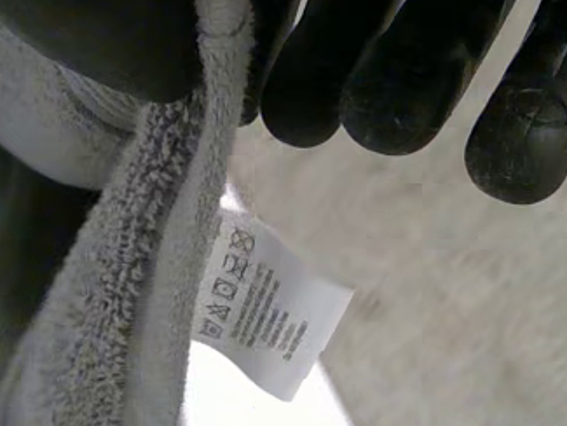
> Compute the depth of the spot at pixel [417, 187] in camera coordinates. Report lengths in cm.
65.4 centimeters
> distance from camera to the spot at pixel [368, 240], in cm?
67.3 centimeters
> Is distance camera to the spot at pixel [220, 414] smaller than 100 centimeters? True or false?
true
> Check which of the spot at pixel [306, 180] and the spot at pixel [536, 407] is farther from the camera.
the spot at pixel [306, 180]
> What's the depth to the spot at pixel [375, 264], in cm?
66.7 centimeters
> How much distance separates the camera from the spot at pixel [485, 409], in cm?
60.9 centimeters
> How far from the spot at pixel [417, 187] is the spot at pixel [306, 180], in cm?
11.9 centimeters
